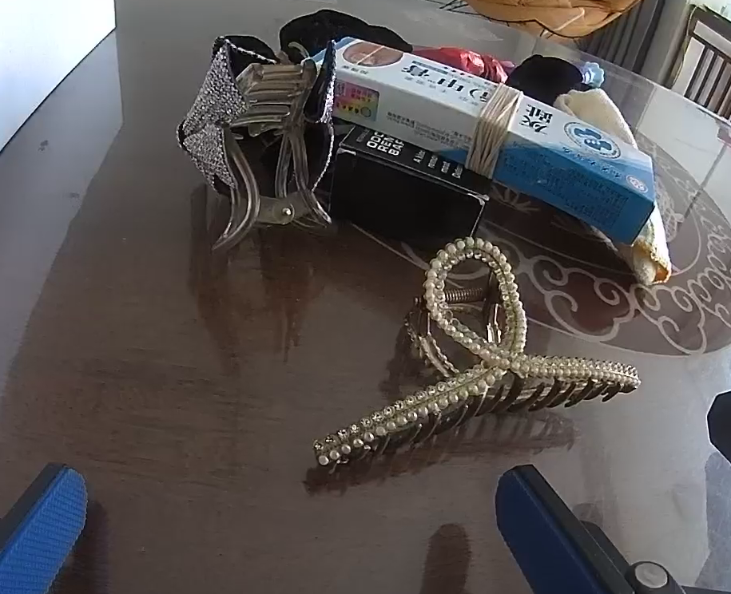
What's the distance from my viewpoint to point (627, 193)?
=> Maybe 14.6 cm.
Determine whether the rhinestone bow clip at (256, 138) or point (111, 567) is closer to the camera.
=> That's point (111, 567).
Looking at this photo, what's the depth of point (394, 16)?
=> The depth is 44.5 cm.
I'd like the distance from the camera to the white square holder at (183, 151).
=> I can't answer that: there isn't a white square holder in the photo.
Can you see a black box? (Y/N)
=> Y
